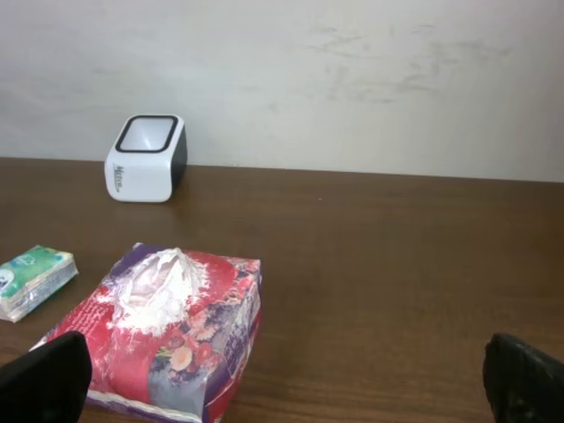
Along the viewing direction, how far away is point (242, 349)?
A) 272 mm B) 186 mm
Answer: A) 272 mm
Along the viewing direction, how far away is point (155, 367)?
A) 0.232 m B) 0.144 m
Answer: A) 0.232 m
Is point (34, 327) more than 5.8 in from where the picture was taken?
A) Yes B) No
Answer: A) Yes
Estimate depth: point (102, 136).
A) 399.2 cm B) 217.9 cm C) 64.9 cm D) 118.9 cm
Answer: C) 64.9 cm
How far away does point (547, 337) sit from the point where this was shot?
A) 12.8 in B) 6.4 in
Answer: A) 12.8 in
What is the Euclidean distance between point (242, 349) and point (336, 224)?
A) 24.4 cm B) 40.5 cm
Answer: A) 24.4 cm
